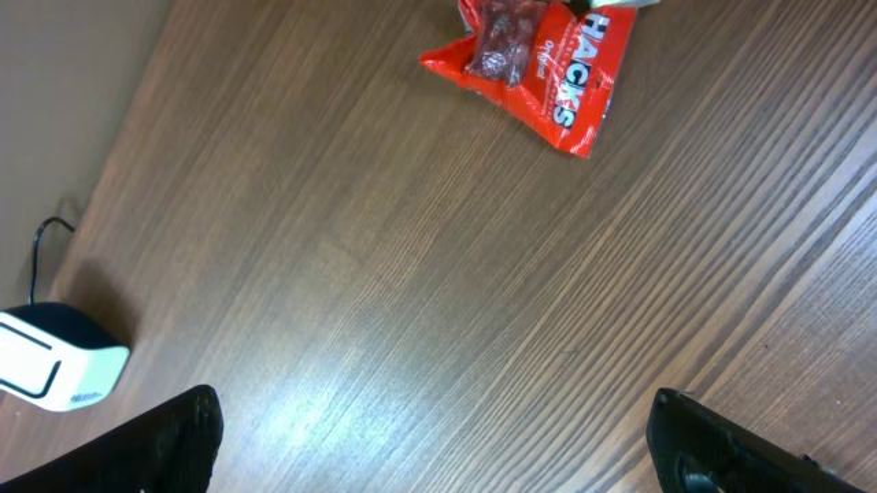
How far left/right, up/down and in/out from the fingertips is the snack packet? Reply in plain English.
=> In the tool frame, the snack packet is offset from the fingertips by 3.1in to the right, 2.3in up and 12.1in forward.
